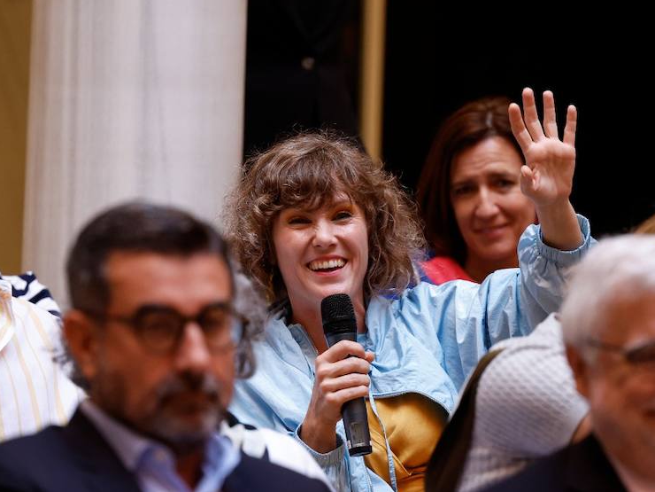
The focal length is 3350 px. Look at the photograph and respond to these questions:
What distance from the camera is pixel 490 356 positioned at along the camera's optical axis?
16.5 feet

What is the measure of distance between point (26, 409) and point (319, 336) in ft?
2.74

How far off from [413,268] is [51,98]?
1278 millimetres

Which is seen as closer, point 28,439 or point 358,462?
point 28,439

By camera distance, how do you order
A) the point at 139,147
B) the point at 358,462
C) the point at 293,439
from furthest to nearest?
the point at 139,147 > the point at 358,462 > the point at 293,439

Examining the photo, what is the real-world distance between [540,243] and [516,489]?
7.42 ft

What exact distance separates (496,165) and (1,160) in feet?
9.91

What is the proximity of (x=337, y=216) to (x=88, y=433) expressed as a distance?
2935mm

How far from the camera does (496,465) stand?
491 centimetres

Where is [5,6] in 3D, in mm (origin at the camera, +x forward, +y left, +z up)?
(11149, 1071, 795)

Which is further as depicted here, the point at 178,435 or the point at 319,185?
the point at 319,185

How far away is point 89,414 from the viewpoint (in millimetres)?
4358

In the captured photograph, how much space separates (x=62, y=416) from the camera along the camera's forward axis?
6.66 m

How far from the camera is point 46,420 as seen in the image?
6.63 m

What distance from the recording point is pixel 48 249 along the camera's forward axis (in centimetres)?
843

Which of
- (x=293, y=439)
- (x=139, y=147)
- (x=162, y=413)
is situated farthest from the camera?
(x=139, y=147)

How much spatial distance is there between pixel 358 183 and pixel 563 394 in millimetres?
2543

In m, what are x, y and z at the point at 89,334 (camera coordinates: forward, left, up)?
(4.35, 0.31, -0.11)

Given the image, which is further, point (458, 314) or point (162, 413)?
point (458, 314)

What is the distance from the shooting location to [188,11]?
817 cm

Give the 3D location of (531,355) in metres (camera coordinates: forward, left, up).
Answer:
(4.89, -0.30, -0.16)

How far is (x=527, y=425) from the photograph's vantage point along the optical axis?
4.83 m

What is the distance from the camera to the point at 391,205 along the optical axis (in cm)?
752
